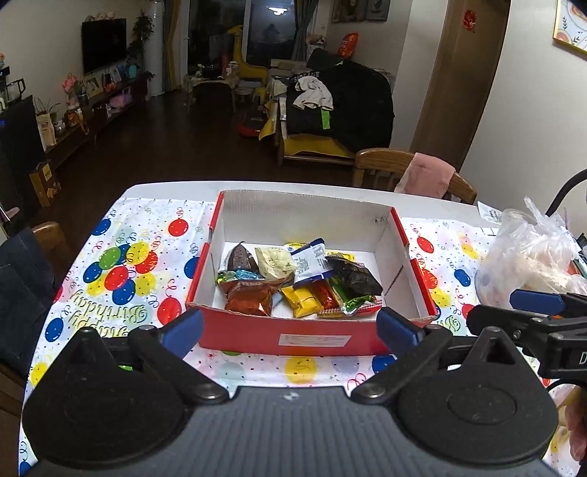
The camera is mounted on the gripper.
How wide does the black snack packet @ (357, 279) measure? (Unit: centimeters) I'd estimate 3.4 centimeters.
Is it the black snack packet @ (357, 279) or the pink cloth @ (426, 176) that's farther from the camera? It would be the pink cloth.
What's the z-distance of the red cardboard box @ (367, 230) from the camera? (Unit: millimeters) It's roughly 464 millimeters from the lens.
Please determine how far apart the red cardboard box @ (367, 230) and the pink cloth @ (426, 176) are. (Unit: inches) Estimated: 20.6 inches.
